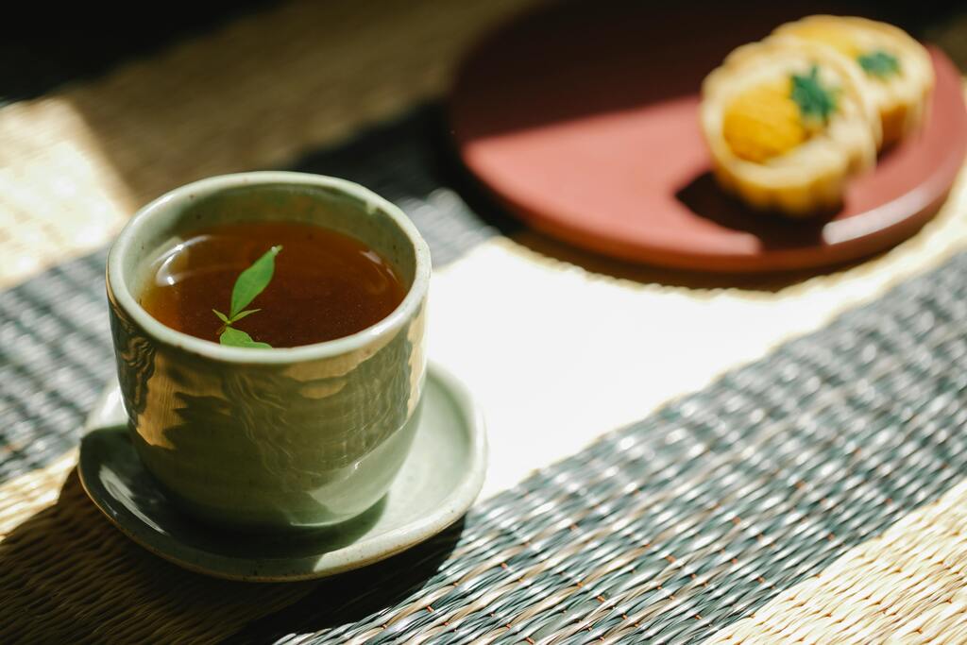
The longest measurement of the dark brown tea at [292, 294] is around 2.6 inches.
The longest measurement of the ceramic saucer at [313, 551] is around 3.8 inches.
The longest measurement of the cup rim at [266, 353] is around 3.0 inches.
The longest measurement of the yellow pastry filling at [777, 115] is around 1.6 inches.
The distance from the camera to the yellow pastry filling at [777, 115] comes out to 19.6 inches.
